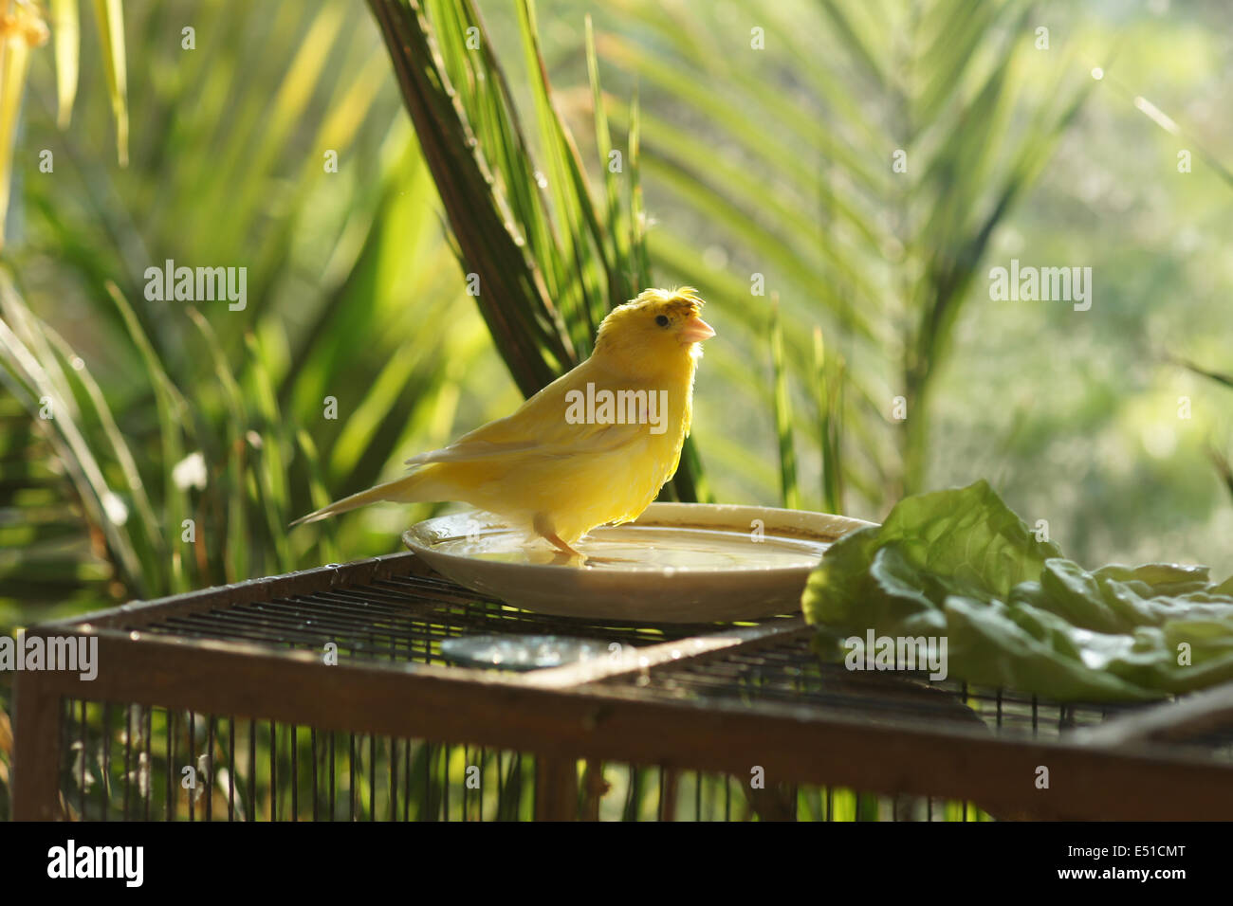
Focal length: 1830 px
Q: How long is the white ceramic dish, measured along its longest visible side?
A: 14 cm
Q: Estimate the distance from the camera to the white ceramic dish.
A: 60 cm
